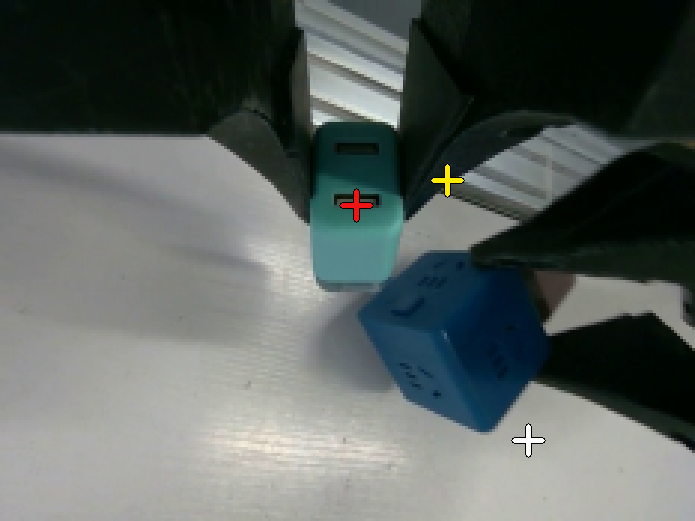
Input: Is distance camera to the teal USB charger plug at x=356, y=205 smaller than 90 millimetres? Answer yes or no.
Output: No.
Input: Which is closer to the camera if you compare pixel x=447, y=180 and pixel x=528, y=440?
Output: Pixel x=447, y=180.
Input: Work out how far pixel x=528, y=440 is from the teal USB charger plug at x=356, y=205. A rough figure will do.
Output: ~238 millimetres.
